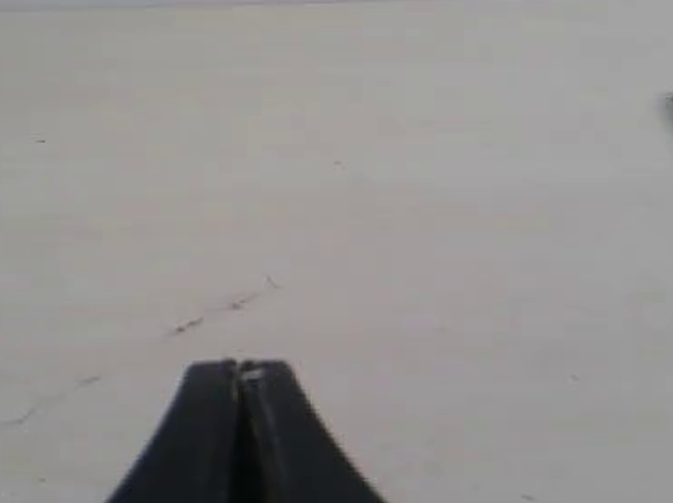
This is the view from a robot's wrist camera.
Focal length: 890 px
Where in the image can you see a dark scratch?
(231, 305)

